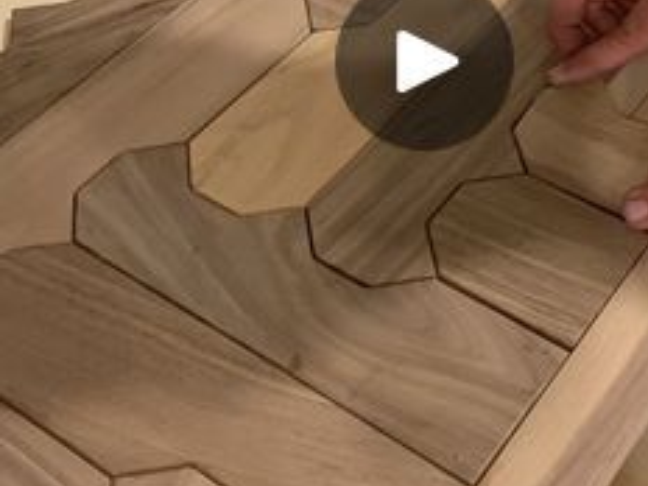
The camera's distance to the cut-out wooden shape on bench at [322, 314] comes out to 39.4 inches.
